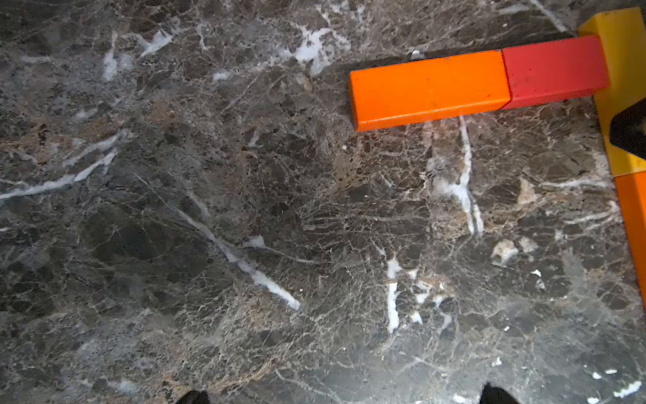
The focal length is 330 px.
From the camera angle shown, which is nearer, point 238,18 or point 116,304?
point 116,304

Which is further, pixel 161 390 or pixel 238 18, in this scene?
pixel 238 18

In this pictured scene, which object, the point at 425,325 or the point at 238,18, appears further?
the point at 238,18

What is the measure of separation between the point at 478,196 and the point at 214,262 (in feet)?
0.515

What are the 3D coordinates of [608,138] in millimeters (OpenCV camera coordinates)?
(173, -35, 191)

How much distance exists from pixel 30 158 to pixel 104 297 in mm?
85

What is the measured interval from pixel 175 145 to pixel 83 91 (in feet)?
0.197

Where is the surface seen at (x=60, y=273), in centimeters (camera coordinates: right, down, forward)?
(-14.3, 3.7, 18.5)

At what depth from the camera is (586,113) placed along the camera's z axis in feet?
0.650

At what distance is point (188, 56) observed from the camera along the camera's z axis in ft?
0.659

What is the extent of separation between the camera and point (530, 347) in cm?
18.0

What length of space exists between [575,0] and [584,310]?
0.597 ft

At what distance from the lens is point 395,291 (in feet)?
0.604

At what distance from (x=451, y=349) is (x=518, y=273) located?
0.058 m

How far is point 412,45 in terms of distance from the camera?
20.2 centimetres

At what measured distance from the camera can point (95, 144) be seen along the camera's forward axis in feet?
0.638

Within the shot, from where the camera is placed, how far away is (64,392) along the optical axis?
0.178 meters

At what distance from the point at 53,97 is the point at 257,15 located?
0.124 m

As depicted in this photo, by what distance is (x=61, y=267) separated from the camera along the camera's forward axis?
186 millimetres

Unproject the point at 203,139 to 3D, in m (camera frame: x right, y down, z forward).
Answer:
(-0.068, -0.033, 0.195)

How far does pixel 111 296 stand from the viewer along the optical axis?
18.4cm
